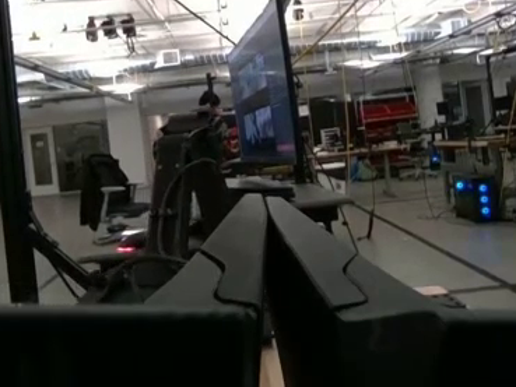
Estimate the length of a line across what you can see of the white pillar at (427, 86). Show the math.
Physical size ≈ 69.6 cm
Opposite edges: (425, 66), (433, 124)
Apparent size = sqrt((433 - 425)^2 + (124 - 66)^2) = 59 px
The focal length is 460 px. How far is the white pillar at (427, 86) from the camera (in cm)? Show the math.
Distance = focal length * physical size / apparent size = 460 * 69.6 / 59 = 542.6 cm
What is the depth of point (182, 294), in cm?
6.2
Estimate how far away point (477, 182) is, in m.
4.613
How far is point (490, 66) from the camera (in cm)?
521.4
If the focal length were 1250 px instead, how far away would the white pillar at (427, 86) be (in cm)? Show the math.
Distance = focal length * physical size / apparent size = 1250 * 69.6 / 59 = 1474.6 cm
